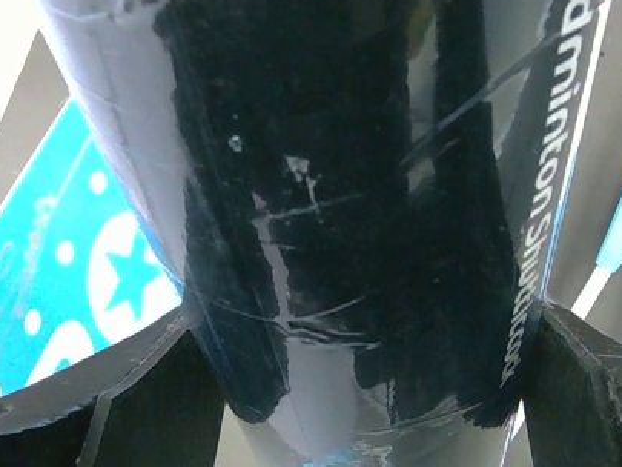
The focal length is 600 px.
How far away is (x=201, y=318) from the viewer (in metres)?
0.098

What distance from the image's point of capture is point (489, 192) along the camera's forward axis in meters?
0.073

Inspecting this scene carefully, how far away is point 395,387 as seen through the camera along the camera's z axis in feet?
0.309

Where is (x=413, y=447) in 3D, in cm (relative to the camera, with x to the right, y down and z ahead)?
(1.8, 3.8, 10.6)

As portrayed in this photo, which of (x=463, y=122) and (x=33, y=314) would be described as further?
(x=33, y=314)

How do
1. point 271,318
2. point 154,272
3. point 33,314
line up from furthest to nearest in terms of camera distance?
point 33,314 > point 154,272 > point 271,318

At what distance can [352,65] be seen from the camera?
59mm

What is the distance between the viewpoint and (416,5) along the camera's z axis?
0.056 metres

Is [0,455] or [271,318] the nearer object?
[0,455]

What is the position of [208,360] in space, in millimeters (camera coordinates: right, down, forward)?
(-19, 24, 116)

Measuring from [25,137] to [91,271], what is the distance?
192mm

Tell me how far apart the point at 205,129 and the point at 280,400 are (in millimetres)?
53

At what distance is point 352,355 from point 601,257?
20.5 cm

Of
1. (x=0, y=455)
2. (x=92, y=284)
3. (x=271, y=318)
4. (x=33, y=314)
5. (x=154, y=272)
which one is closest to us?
(x=0, y=455)

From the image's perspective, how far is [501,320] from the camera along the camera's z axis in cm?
9.3

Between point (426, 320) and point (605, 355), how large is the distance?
34 millimetres

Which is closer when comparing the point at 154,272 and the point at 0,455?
the point at 0,455

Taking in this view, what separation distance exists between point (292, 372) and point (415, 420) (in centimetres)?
2.4

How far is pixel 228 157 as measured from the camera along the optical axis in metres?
0.068

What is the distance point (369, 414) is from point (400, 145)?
51mm

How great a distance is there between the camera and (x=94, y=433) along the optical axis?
7.9 cm

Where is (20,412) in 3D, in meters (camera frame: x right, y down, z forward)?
(-0.036, 0.022, 0.078)

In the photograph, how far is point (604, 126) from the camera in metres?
0.278
